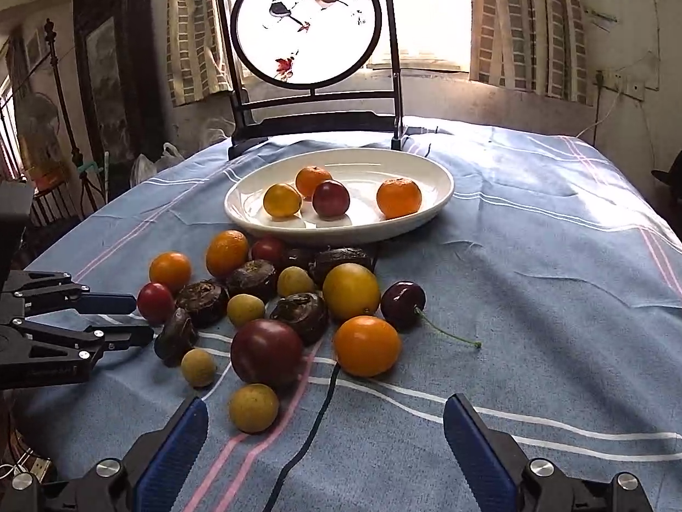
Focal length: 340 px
How much is the width of the orange located at (x=367, y=346) in millimetres? Answer in JSON. -> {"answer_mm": 38}
depth check: the black-framed bird screen located at (x=309, y=21) vs the blue cloth located at (x=545, y=318), which is farther
Answer in JSON. -> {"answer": "black-framed bird screen"}
Which of the two, the red tomato located at (x=156, y=303) or the yellow-green fruit located at (x=254, y=407), is further from the camera? Answer in JSON. -> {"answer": "red tomato"}
